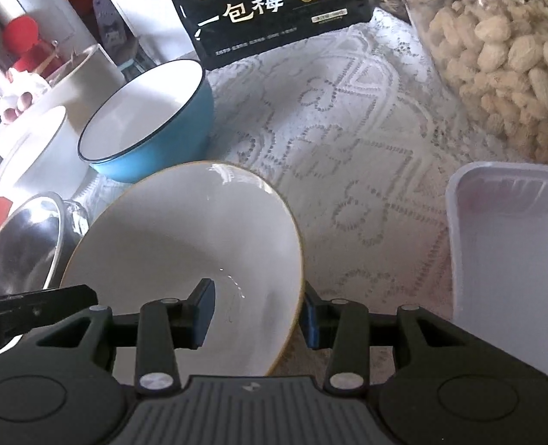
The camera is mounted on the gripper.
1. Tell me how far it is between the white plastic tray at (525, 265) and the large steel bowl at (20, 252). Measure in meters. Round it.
about 0.45 meters
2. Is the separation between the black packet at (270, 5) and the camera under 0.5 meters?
yes
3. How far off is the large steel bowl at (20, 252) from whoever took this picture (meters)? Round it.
about 0.27 meters
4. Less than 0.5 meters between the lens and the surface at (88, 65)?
yes
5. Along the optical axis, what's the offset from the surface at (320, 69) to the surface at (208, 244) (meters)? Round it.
about -0.13 meters
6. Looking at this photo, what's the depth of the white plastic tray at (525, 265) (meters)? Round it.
about 0.15 meters
